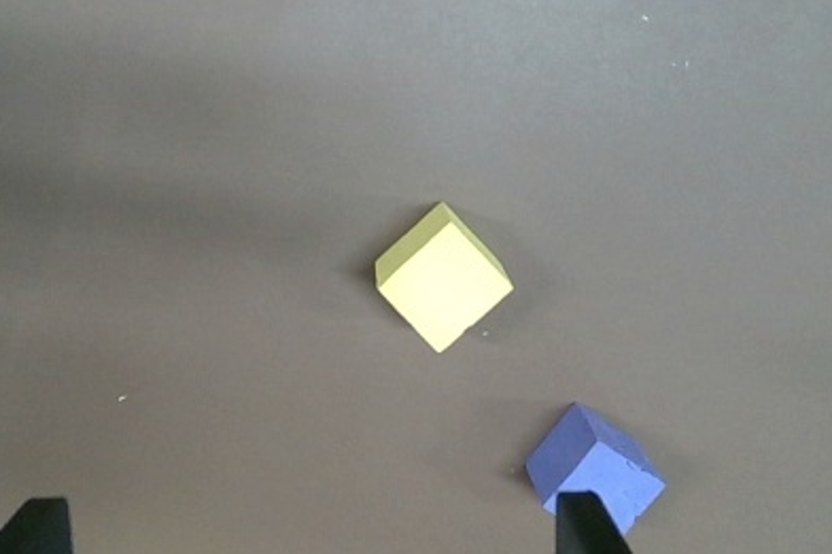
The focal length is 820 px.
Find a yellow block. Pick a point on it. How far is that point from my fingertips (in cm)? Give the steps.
Where the fingertips would meet: at (315, 504), depth ≈ 16.4 cm
Yellow block: at (442, 277), depth ≈ 50.2 cm
Ahead = object depth − fingertip depth = 50.2 − 16.4 = 33.8 cm
Right of the fingertips ≈ 5.5 cm
Down from the fingertips ≈ -1.6 cm
Straight-line distance = √(ahead² + right² + down²) = √(33.8² + 5.5² + (-1.6)²) = 34.3 cm
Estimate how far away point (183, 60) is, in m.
0.531
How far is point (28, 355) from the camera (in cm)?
57.3
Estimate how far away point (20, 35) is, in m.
0.526
